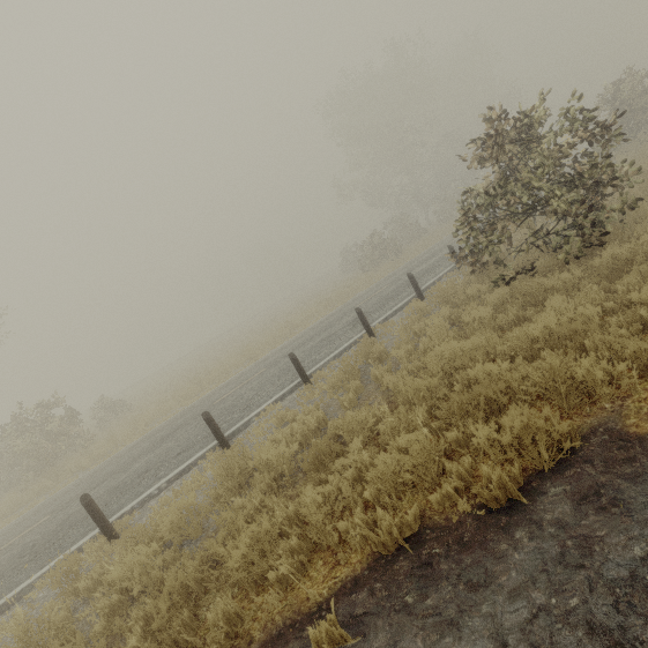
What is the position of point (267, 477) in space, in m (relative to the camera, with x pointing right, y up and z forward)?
(-0.87, -2.36, 5.65)

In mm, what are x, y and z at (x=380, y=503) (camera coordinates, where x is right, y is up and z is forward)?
(659, -2090, 4277)

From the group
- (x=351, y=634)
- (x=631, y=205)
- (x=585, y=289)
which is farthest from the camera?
(x=631, y=205)

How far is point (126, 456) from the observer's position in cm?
1191

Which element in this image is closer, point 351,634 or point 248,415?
point 351,634

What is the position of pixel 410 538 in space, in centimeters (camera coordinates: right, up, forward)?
(90, -223, 380)

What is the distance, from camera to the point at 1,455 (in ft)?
60.1

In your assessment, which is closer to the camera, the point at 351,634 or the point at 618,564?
the point at 618,564

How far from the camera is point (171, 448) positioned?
10.1m

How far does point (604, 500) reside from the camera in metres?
3.16

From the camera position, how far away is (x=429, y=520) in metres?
3.90

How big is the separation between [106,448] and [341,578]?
54.8 feet

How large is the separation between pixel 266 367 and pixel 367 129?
32.2 m

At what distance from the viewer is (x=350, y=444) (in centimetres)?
548

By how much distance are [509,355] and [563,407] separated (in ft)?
5.54

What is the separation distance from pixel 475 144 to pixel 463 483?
7049 mm

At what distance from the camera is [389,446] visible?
525 cm

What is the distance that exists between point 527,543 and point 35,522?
12.4 meters

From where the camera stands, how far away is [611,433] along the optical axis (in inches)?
148

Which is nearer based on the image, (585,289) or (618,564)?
(618,564)

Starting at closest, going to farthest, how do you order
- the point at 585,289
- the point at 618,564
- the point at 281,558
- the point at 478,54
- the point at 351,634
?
the point at 618,564, the point at 351,634, the point at 281,558, the point at 585,289, the point at 478,54
